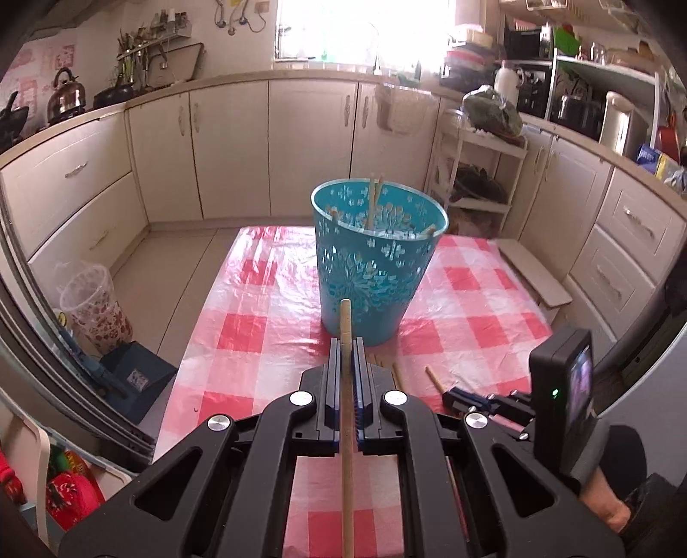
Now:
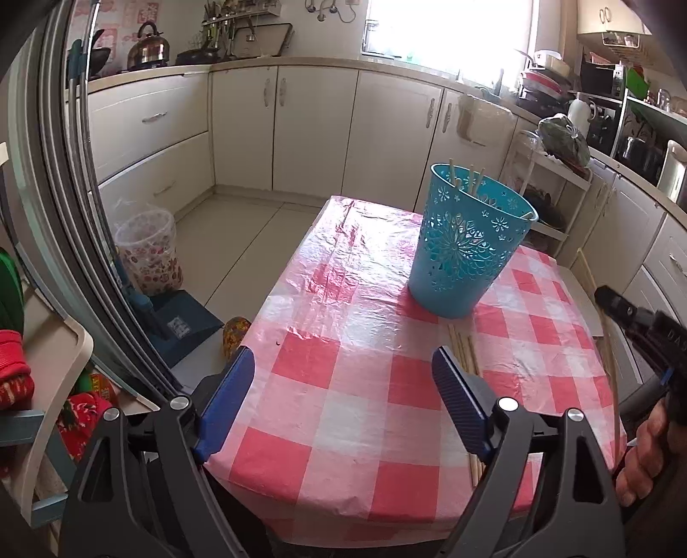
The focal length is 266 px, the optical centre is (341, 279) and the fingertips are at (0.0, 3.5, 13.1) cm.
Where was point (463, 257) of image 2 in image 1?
[361, 291]
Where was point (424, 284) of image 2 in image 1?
[332, 320]
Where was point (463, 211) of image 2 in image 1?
[345, 244]
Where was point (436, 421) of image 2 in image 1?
[362, 465]
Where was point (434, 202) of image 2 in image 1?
[319, 236]
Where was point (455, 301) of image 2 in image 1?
[372, 328]
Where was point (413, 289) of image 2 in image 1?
[326, 323]
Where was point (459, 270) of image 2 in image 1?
[361, 304]
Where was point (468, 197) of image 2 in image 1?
[346, 229]
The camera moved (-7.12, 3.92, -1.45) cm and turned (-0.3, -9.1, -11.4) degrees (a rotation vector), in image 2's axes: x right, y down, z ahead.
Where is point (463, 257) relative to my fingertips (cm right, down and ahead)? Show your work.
Same point in image 1: (361, 291)
Lens distortion: too large to triangulate
Estimated depth ≈ 25.2 cm
Right of the camera ≈ 12.6 cm
Down from the camera ≈ -2.2 cm
From the fingertips = (right, down, depth) − fingertips = (12.6, -2.2, 25.2) − (0.0, 3.5, 13.1) = (12.6, -5.7, 12.1) cm
Is that point where the fingertips would close? no
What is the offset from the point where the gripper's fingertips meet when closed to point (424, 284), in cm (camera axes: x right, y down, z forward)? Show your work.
Same point in image 1: (332, 320)
Lens distortion: small
With the camera's turn undone = (332, 320) rotated by (0.3, 9.1, 11.4) degrees = (366, 320)
Shift in x = 366 − 424 = -58 px
Pixels from centre = 366 − 341 = 25 px
Depth = (focal length × move right − pixels from centre × move ahead) / shift = (266 × (-7.12) − 25 × (-1.45)) / (-58) = (-1893.92 − (-36.25)) / (-58) = -1857.67 / (-58) = 32.0 cm
Right of the camera ≈ 10.3 cm
Down from the camera ≈ 0.7 cm
From the fingertips = (right, down, depth) − fingertips = (10.3, 0.7, 32.0) − (0.0, 3.5, 13.1) = (10.3, -2.8, 18.9) cm
Is that point where the fingertips would close? no
